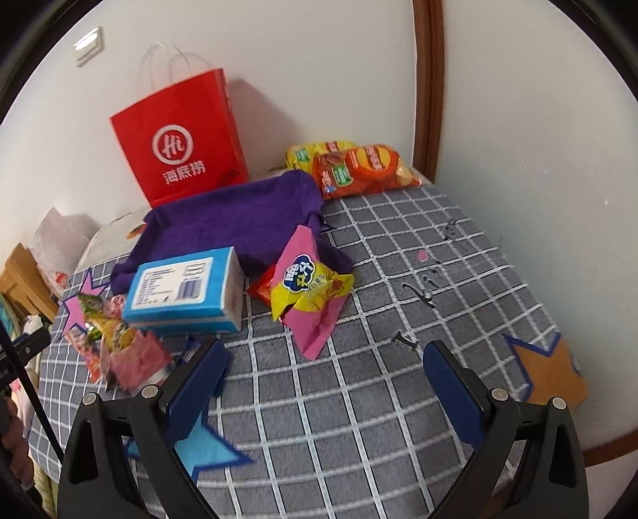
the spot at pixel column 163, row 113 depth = 30.0 centimetres
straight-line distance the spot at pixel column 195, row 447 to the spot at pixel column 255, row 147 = 58.6 centimetres
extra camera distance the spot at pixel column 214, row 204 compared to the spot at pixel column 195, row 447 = 27.0 centimetres
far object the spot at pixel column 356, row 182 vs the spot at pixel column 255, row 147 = The spot at pixel column 255, row 147
